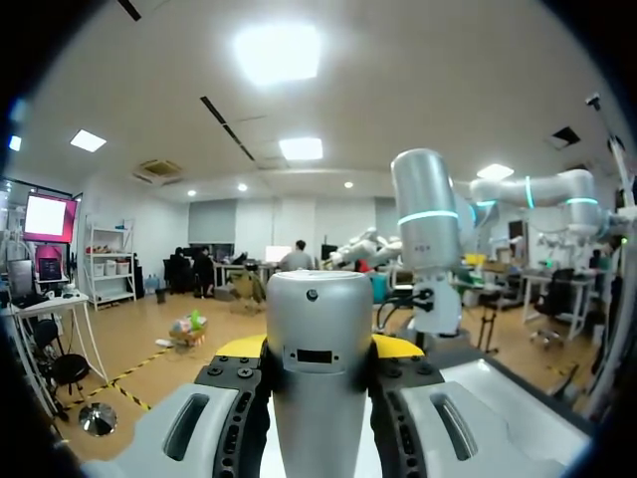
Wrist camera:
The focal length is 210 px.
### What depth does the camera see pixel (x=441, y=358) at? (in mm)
502 millimetres

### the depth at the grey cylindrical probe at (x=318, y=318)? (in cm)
7.4 centimetres

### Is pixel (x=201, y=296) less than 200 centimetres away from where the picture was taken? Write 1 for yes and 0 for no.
0

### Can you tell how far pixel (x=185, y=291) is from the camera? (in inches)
165.6 inches

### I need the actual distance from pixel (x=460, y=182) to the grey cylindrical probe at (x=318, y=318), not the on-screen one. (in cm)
499.5 centimetres

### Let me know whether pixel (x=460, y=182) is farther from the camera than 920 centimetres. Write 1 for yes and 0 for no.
0

